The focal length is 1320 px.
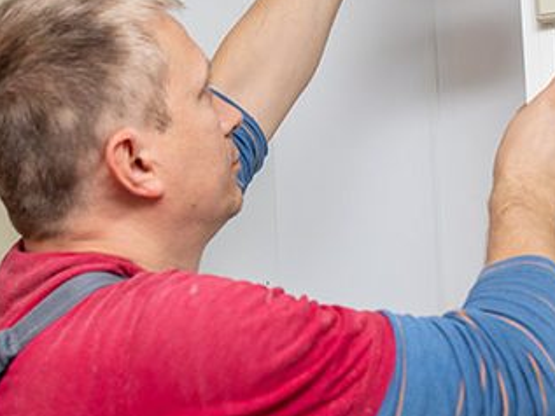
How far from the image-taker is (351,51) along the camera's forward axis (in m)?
2.04

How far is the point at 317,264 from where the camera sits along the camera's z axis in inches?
80.7

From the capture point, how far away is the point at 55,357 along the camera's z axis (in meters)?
1.09

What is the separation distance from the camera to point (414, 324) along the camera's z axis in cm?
106

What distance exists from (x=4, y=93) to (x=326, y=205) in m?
0.94

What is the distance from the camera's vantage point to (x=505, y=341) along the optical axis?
106cm

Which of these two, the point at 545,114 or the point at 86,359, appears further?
the point at 545,114

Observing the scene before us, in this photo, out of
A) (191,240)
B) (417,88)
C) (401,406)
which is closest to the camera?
(401,406)

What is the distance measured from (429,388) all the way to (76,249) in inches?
14.5

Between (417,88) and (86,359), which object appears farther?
(417,88)

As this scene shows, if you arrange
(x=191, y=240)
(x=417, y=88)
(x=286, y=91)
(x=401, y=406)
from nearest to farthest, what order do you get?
(x=401, y=406), (x=191, y=240), (x=286, y=91), (x=417, y=88)

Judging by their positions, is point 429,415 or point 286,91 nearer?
point 429,415

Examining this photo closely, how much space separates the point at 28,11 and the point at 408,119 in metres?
0.90

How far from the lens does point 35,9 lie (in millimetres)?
1189

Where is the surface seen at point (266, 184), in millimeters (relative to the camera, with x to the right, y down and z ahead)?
(-17, -37, 2066)

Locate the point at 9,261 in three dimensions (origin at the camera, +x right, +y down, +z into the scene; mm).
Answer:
(-251, 50, 1232)

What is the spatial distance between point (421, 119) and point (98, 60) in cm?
89

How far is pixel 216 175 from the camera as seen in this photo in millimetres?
1258

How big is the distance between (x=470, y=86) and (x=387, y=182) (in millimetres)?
191

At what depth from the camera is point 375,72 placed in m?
2.02

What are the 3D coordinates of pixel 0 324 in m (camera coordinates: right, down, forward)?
(-0.25, 0.11, 1.19)

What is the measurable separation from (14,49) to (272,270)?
944 millimetres

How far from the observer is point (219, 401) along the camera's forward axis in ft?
3.35
